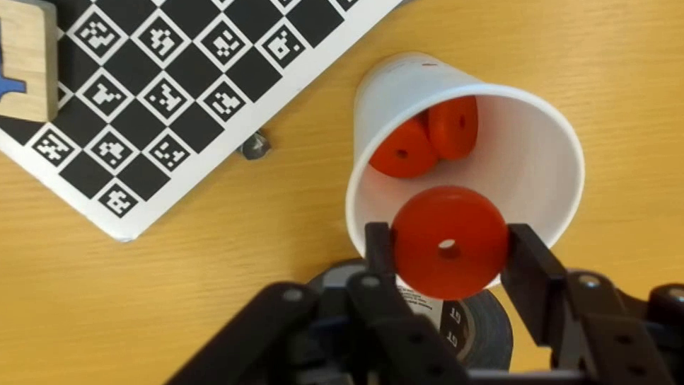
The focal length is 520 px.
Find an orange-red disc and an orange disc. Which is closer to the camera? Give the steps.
Orange-red disc: at (404, 158), depth ≈ 26.5 cm
Orange disc: at (448, 227), depth ≈ 15.5 cm
Comparison: 15.5 < 26.5
Closer to the camera: orange disc
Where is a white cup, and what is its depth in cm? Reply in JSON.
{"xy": [524, 165], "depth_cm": 23.0}
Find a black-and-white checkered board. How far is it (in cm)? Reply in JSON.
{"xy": [209, 13], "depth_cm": 23.7}
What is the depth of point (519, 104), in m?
0.196
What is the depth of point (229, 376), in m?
0.092
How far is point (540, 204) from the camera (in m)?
0.220
